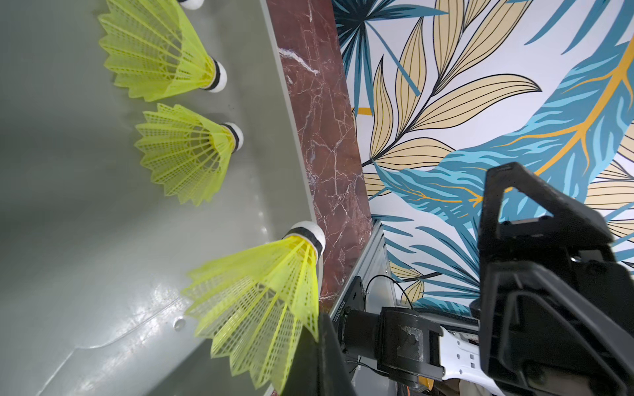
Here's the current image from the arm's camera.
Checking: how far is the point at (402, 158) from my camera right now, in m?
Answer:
It's roughly 0.555 m from the lens.
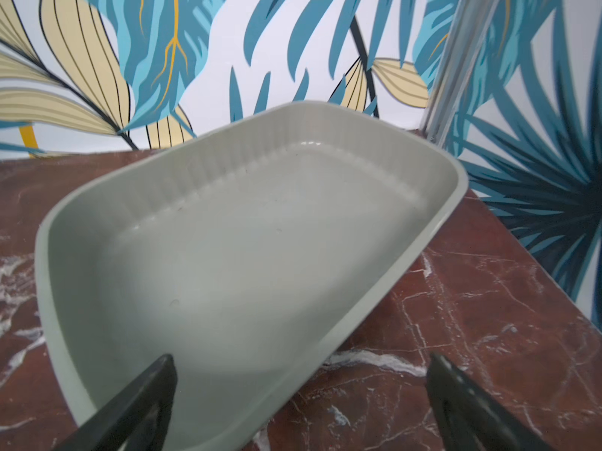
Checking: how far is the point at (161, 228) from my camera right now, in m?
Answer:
It's roughly 0.278 m from the lens.
